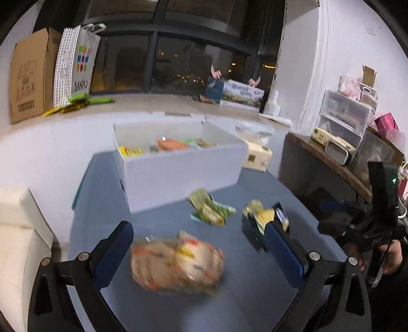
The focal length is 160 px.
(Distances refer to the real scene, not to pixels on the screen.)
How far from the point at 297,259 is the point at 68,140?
0.599 m

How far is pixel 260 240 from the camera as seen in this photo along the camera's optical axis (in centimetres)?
24.9

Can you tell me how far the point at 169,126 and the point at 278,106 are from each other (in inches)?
28.37

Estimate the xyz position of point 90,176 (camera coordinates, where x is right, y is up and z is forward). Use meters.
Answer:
(-0.295, -0.023, 0.340)

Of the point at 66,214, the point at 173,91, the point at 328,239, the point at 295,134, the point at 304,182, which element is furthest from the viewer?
the point at 304,182

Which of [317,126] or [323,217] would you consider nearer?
[317,126]

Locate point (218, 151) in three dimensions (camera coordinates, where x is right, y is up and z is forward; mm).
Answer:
(29, 29, 322)

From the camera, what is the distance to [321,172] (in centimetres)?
106.4

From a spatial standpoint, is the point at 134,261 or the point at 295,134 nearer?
the point at 134,261

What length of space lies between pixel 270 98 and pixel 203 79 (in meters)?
0.460

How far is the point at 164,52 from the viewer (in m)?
0.797

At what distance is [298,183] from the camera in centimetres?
108.3

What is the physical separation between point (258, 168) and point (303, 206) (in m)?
0.198

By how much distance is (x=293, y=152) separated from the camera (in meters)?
0.845

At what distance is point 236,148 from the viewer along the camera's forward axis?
0.349 meters

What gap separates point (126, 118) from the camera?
17.18 inches

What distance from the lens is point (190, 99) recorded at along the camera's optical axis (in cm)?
84.7
